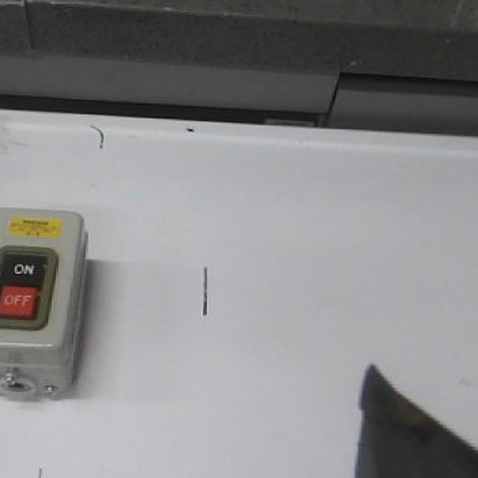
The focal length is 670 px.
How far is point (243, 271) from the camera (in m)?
0.431
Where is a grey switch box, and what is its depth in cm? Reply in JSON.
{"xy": [18, 334], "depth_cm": 33.4}
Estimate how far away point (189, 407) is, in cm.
36.8
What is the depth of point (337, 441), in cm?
35.9
